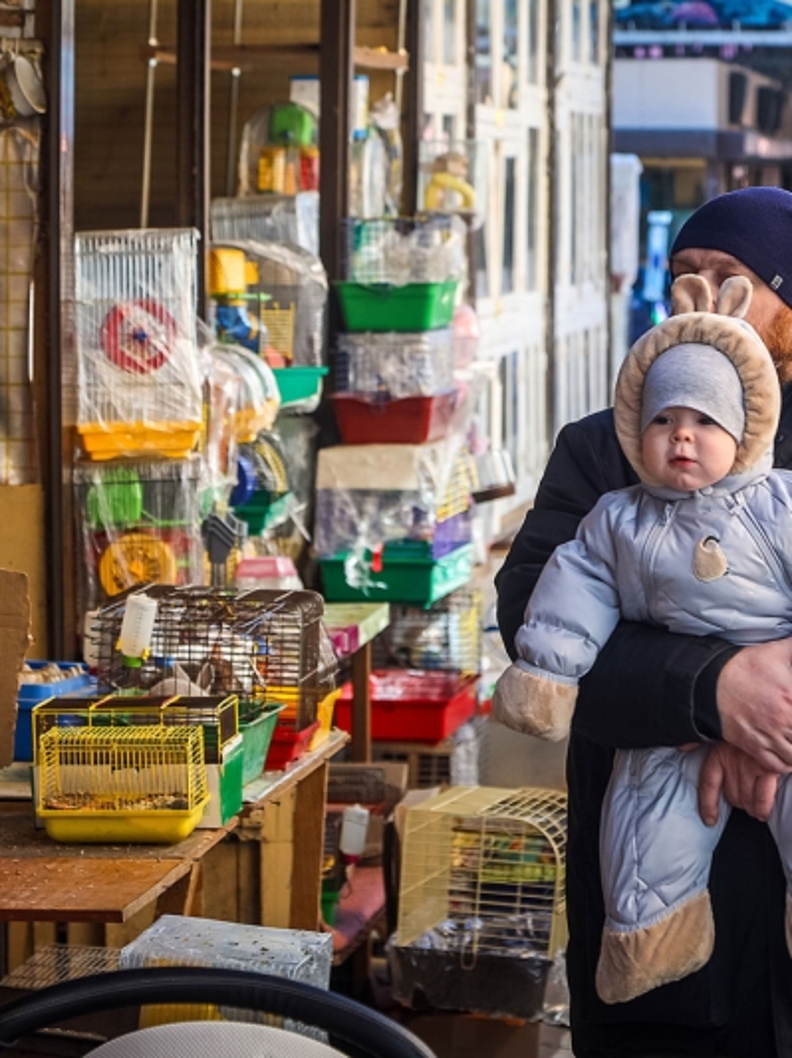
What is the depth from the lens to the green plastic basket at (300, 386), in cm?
1204.8
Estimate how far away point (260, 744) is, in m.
7.792
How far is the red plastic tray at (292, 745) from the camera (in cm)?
822.1
